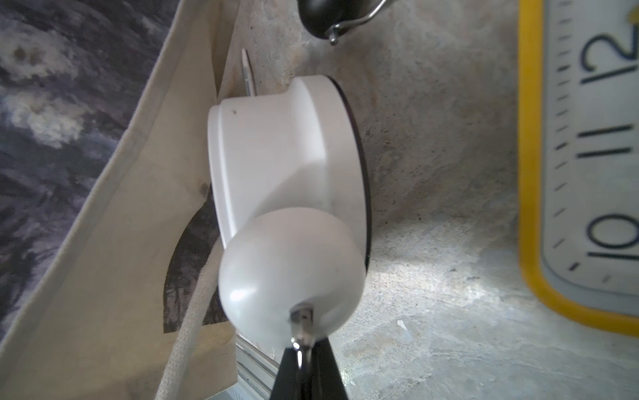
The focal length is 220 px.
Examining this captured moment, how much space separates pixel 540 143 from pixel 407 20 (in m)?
0.092

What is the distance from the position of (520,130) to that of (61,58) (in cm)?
21.9

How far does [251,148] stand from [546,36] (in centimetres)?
10.2

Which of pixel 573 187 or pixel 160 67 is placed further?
pixel 160 67

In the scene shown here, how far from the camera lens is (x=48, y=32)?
121 millimetres

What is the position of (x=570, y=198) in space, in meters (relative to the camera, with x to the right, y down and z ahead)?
(0.089, -0.004, 0.076)

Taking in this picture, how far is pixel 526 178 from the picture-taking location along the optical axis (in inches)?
2.84

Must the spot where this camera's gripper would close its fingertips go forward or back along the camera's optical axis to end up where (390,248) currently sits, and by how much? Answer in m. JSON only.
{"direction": "forward", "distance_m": 0.054}

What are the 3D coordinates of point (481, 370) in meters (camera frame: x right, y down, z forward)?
(0.095, 0.083, 0.124)

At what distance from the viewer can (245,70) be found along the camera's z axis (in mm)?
222

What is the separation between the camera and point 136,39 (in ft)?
0.481

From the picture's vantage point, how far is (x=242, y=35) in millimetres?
217

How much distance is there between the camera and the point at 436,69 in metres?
0.114

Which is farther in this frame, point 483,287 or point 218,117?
point 483,287

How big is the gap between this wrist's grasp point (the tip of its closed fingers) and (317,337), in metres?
0.019

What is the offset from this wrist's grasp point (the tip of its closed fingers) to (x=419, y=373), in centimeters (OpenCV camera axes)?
(7.3, 5.1, 5.5)

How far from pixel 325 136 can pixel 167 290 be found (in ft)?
0.612

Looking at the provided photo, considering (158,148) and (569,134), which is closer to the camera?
(569,134)

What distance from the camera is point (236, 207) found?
0.087 meters

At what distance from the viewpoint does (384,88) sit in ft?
0.439

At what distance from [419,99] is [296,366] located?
0.131 metres

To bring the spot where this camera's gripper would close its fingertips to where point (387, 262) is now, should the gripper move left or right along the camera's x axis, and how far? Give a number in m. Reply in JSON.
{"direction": "right", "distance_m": 0.051}

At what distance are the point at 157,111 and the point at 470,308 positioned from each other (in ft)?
0.709

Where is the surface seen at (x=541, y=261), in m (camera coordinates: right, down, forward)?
(0.080, 0.016, 0.077)

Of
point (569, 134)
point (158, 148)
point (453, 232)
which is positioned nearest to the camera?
point (569, 134)

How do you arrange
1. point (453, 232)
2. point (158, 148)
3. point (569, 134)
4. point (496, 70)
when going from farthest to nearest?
1. point (158, 148)
2. point (453, 232)
3. point (496, 70)
4. point (569, 134)

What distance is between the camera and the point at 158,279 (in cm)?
18.3
